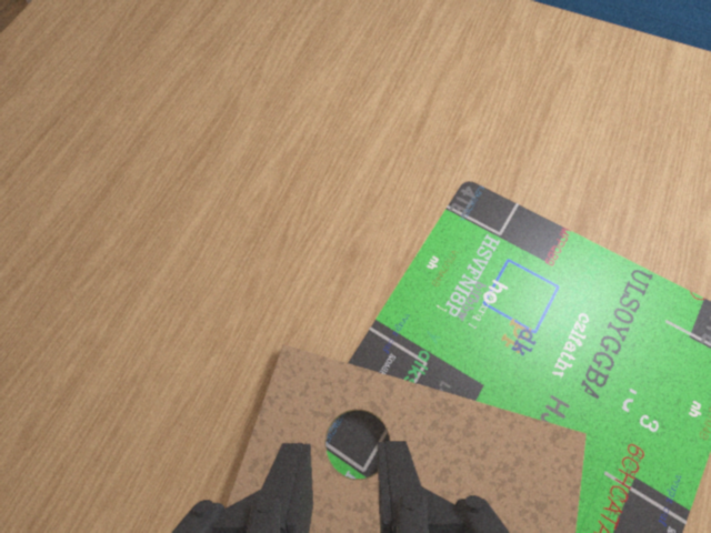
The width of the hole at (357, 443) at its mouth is 4 centimeters.
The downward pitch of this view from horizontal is 69 degrees.
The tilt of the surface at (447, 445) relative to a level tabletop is 0 degrees.
